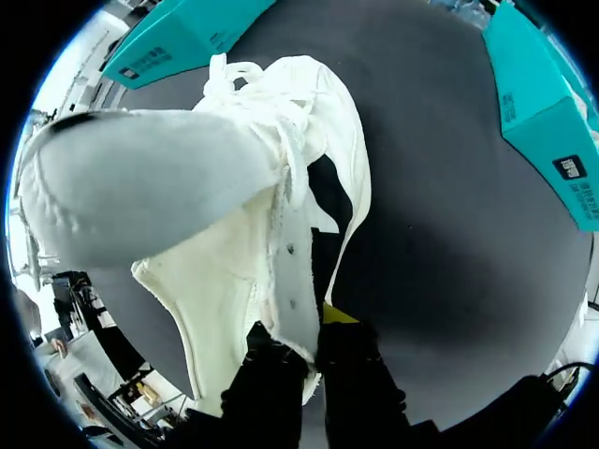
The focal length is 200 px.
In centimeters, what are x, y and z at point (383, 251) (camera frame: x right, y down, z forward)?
(6.5, 2.0, 17.7)

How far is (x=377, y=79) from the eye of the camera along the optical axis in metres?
0.165

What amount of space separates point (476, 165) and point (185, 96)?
0.412 meters

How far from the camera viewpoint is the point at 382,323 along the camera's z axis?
180mm

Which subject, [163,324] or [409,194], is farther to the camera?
[163,324]

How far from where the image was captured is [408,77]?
0.519ft

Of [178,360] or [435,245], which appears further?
[178,360]

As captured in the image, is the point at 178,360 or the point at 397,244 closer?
the point at 397,244

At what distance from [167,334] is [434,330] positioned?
1.352 ft

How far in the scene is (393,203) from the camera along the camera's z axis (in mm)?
173

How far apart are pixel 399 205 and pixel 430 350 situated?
0.177m

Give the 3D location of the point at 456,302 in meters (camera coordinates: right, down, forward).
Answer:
(0.157, 0.080, 0.165)

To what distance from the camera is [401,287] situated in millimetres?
176

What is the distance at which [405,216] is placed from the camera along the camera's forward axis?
17.2cm

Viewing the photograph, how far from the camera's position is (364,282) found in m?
0.182

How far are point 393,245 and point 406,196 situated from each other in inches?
1.89

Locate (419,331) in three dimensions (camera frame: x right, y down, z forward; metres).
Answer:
(0.116, 0.112, 0.174)

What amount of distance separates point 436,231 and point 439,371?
0.630 ft

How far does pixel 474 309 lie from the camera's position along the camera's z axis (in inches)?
6.34

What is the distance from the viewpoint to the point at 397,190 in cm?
17.2

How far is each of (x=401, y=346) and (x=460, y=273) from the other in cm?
10.3
